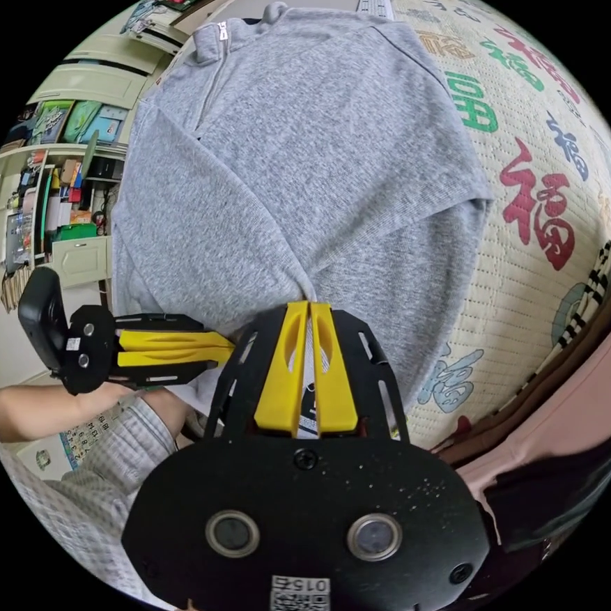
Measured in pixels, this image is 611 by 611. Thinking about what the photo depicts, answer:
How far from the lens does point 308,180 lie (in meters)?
0.142

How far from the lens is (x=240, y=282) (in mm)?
176

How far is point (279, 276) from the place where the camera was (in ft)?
0.542

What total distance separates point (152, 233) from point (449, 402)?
0.408m

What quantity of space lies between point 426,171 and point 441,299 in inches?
3.90

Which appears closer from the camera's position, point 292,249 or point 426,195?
point 426,195

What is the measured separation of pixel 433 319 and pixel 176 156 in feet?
1.097

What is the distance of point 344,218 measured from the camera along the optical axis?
14.2 centimetres

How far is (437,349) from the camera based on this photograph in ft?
0.459

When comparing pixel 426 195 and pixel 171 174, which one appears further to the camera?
pixel 171 174

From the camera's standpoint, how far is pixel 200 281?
0.196m

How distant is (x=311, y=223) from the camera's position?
0.496 feet

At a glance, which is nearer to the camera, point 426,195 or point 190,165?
point 426,195

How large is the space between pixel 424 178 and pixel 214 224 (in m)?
0.188

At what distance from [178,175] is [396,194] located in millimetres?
240

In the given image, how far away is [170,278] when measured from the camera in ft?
0.693

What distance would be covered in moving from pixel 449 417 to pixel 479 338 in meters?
0.095

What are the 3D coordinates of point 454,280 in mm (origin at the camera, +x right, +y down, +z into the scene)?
(114, -20, 124)

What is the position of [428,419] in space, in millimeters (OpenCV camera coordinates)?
(132, 121, 164)

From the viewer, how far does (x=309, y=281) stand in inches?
6.50

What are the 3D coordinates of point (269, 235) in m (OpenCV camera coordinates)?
(-0.031, -0.060, 0.161)
